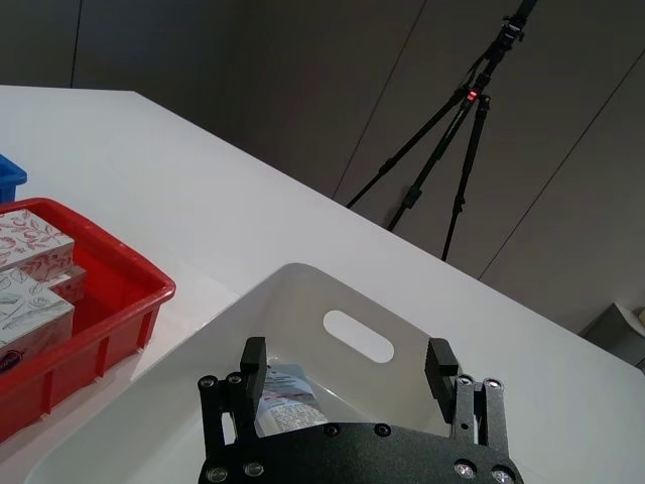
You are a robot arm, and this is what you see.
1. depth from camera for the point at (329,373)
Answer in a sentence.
The point at (329,373) sits 45.1 cm from the camera.
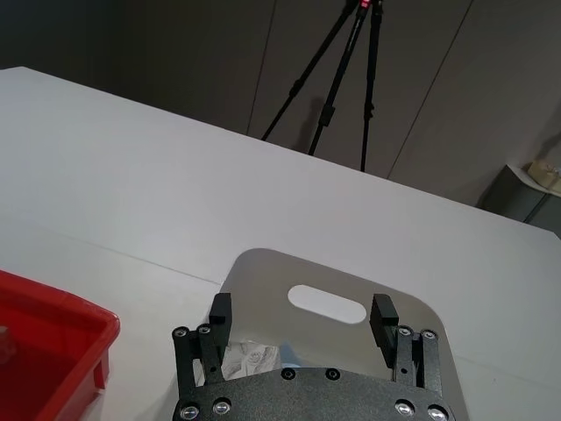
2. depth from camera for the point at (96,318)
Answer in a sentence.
The point at (96,318) sits 27.6 cm from the camera.
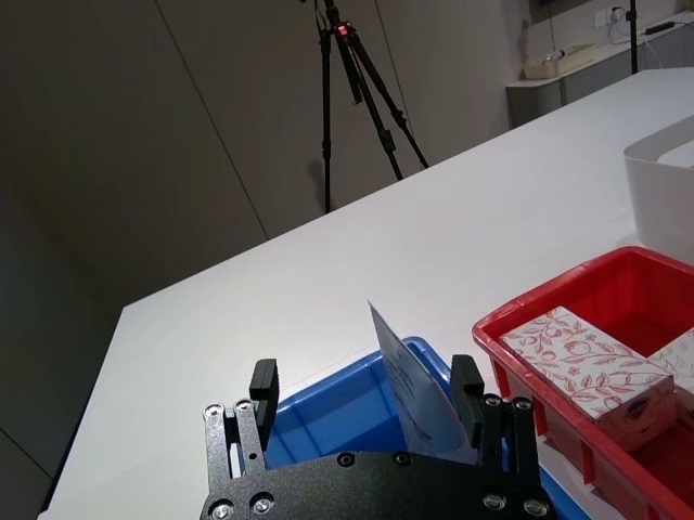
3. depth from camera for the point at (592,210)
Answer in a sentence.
The point at (592,210) sits 63.3 cm from the camera.
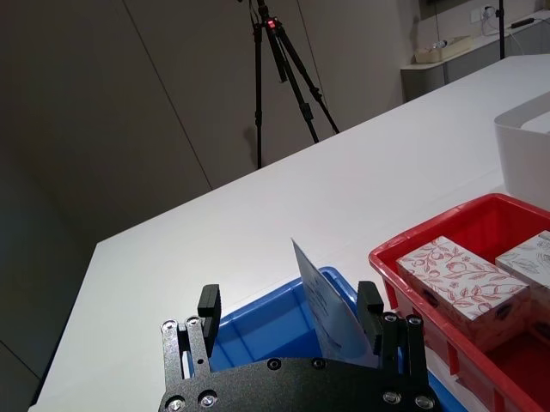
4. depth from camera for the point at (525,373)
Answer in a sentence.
The point at (525,373) sits 30.3 cm from the camera.
